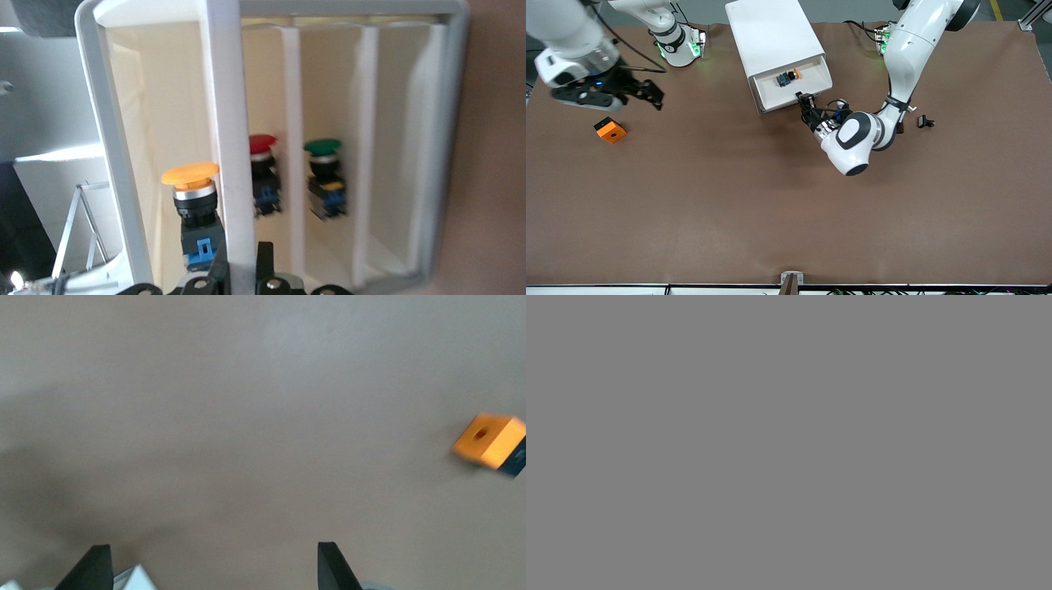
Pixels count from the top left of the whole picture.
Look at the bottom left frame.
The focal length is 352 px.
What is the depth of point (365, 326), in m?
0.58
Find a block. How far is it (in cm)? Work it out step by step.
Pixel: (488, 440)
Endpoints: (485, 466), (502, 415)
Span in the image = √((502 − 485)² + (466 − 415)²) = 54 px
Physical span ≈ 8.4 cm
Depth = focal length × physical span ÷ span in the image = 352 × 8.4 ÷ 54 = 54.8 cm
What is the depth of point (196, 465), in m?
0.60
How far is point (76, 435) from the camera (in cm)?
59.4
